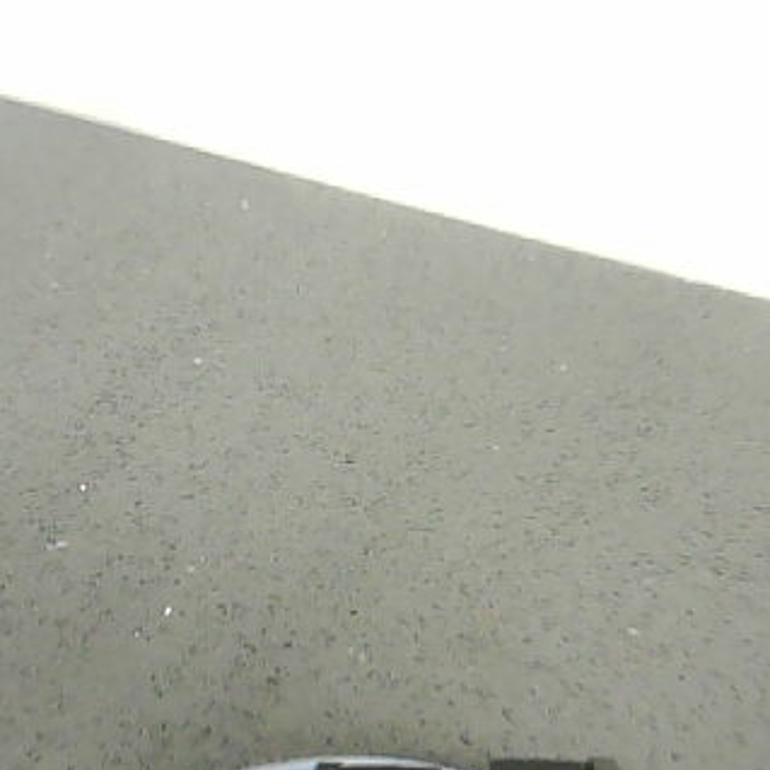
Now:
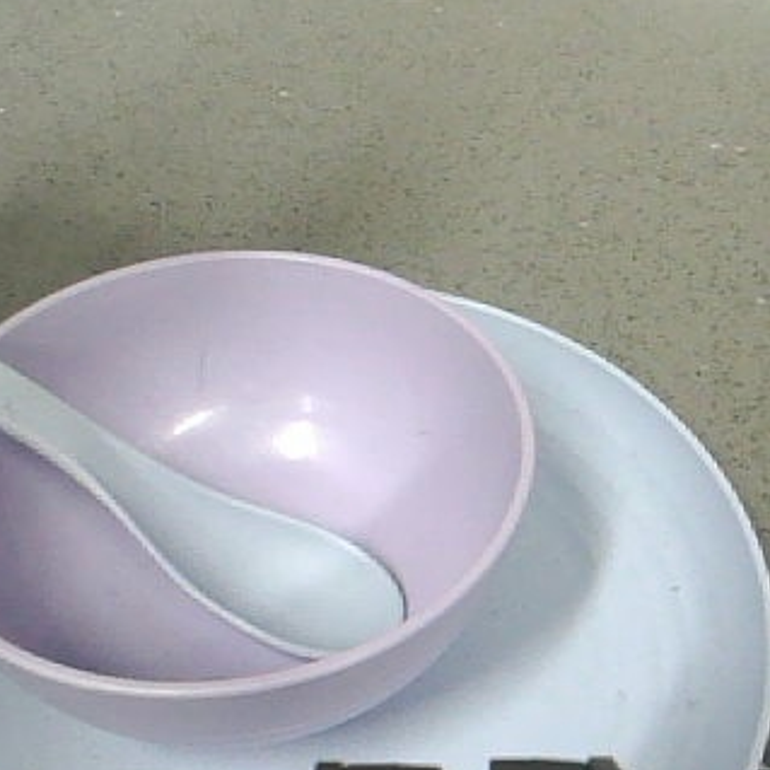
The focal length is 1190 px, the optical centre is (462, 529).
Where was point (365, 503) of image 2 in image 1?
out of view
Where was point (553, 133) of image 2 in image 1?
[602, 518]
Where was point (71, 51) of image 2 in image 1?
[148, 416]
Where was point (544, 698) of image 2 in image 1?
out of view
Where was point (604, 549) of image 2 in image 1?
out of view
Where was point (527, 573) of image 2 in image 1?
out of view
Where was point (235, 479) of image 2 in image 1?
out of view
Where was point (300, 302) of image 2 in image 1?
out of view
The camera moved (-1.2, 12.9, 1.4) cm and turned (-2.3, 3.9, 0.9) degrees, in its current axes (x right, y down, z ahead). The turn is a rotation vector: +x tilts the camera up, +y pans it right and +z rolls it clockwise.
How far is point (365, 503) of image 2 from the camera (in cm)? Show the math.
In image 1: out of view, so can't triangulate
Depth ~ 30.7 cm
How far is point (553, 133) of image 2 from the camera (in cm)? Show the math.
In image 1: (602, 518)
Lens distortion: small
Without the rotation = (602, 518) rotated by (2.3, -3.9, -0.9) degrees = (520, 469)
Parallax in y = 469 - 133 = 336 px
Pixels from centre = 469 - 529 = -60 px
Depth = (focal length * move down - pixels from centre * move ahead) / parallax = (1190 * 12.9 - (-60) * 1.4) / 336 = (15351 - (-84)) / 336 = 15435 / 336 = 45.9 cm
